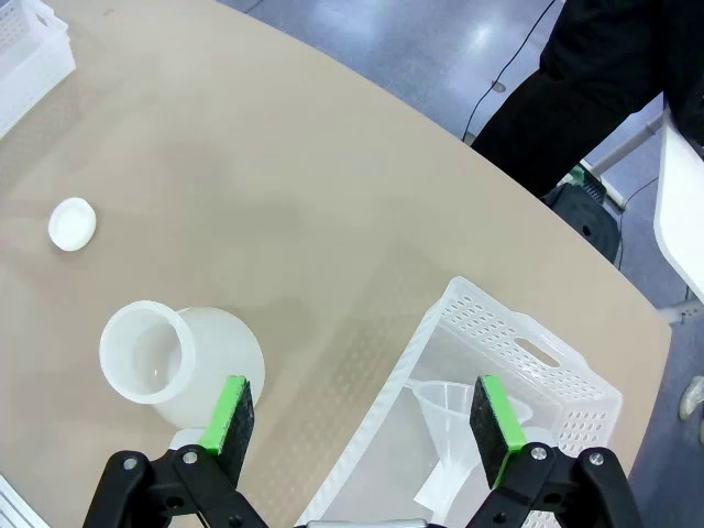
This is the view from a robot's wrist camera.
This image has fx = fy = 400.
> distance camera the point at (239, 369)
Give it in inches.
11.9 inches.
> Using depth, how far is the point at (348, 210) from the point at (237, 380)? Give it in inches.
10.8 inches.
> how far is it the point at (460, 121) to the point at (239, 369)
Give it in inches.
59.8 inches.
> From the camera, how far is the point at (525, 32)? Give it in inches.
72.3 inches.
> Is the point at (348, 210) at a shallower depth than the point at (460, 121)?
Yes.
